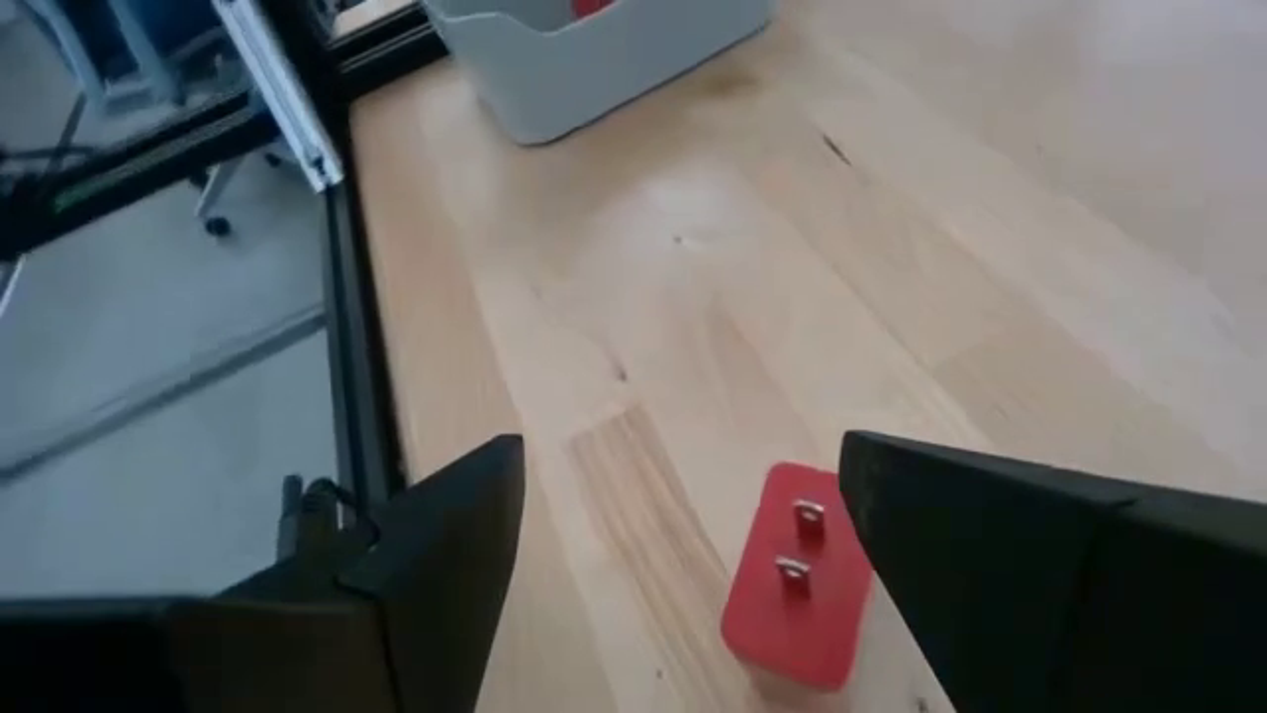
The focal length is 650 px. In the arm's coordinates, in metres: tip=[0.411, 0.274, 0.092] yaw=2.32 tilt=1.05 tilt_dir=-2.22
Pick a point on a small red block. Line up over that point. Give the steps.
Small red block: at (802, 577)
Where the gripper would land: (740, 565)
Error right in the picture ~ 0.013 m
Error up in the picture ~ -0.007 m
Picture right, in the arm's axes = (cos(yaw), sin(yaw)) = (cos(2.32), sin(2.32)) = (-0.681, 0.732)
Picture up, in the arm's axes = (-sin(yaw), cos(yaw)) = (-0.732, -0.681)
Move = error right * picture right + error up * picture up = 0.013 * (-0.681, 0.732) + (-0.007) * (-0.732, -0.681) = (-0.004, 0.014) m
Goal = tip + move = (0.411, 0.274) + (-0.004, 0.014) = (0.407, 0.288) m
Distance to move = sqrt((-0.004)**2 + 0.014**2) = 0.015 m
Already lined up (within 0.02 m)? 0.015 < 0.02, so yes
